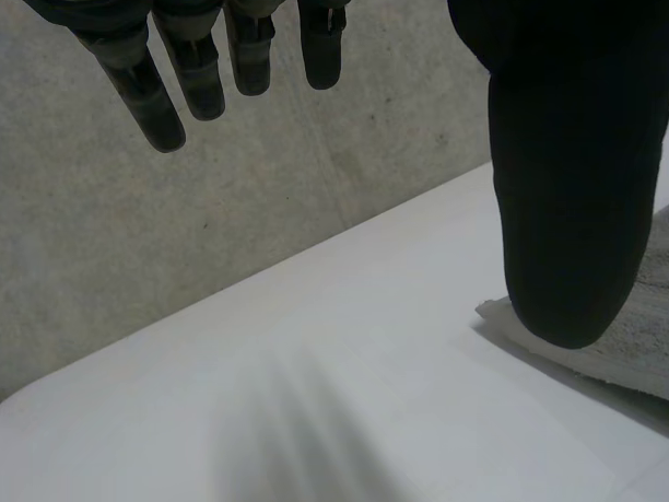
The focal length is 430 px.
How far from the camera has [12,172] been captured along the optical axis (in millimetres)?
538

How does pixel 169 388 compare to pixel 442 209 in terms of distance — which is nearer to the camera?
pixel 169 388

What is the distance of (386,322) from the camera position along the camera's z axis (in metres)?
0.459

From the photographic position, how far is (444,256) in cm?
54.1

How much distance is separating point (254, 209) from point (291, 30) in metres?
0.266

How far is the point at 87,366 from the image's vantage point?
0.578m

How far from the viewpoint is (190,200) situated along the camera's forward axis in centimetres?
61.9

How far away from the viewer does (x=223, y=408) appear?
0.408 m

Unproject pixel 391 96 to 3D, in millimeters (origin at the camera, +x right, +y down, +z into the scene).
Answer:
(93, -250, 694)

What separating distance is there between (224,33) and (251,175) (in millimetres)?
196

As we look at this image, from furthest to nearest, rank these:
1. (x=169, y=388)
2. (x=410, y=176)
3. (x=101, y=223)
1. (x=410, y=176)
2. (x=101, y=223)
3. (x=169, y=388)

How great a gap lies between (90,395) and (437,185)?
606 mm

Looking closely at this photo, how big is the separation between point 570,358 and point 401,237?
34.0 cm

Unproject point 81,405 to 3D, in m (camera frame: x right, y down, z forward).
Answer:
(-0.292, 0.178, 0.493)

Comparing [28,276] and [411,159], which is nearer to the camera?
[28,276]

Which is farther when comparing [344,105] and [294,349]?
[344,105]

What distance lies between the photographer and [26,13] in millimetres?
510

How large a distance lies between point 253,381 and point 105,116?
1.300ft

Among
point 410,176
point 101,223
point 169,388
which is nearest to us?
point 169,388

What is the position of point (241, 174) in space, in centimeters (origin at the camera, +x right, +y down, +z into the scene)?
(-13.8, -11.3, 63.6)

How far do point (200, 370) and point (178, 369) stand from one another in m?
0.035

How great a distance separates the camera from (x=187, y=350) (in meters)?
0.539

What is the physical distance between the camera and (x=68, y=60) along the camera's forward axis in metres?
0.533
